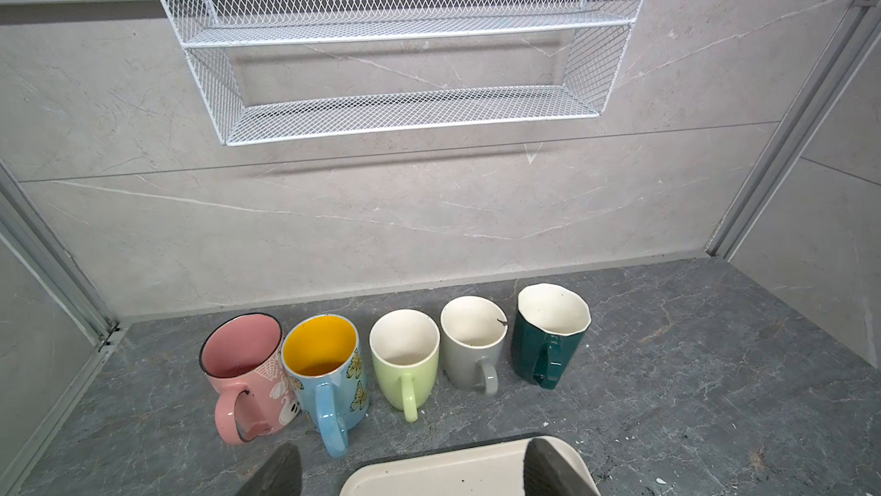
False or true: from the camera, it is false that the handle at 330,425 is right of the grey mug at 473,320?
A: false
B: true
B

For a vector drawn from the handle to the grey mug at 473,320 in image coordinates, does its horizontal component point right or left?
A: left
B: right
B

